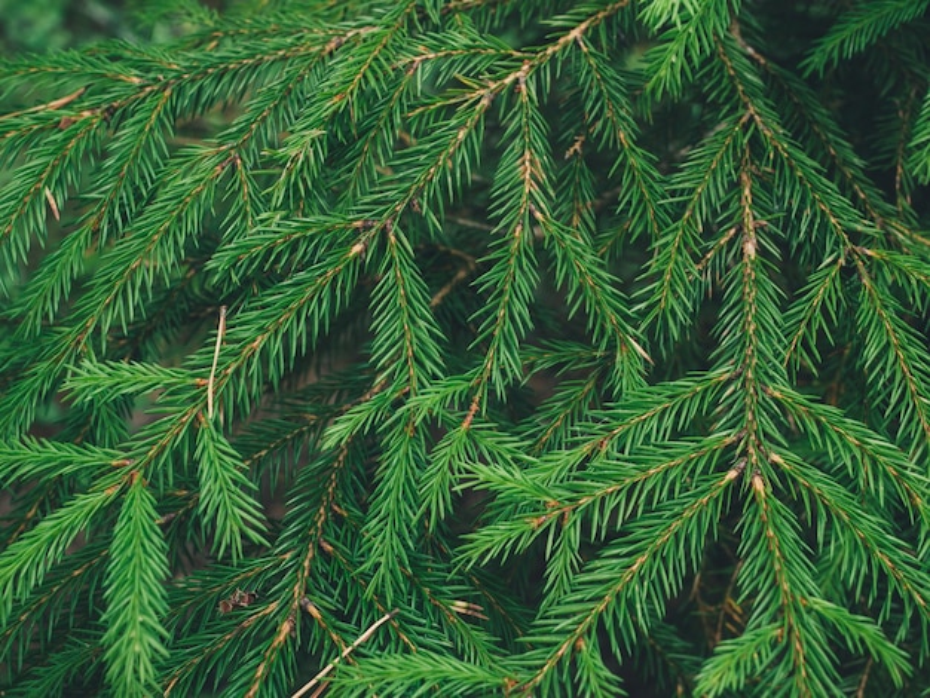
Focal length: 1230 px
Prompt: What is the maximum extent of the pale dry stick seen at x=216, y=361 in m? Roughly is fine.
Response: 0.06 metres

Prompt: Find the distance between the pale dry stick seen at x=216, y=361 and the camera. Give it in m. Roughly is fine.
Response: 0.68 metres

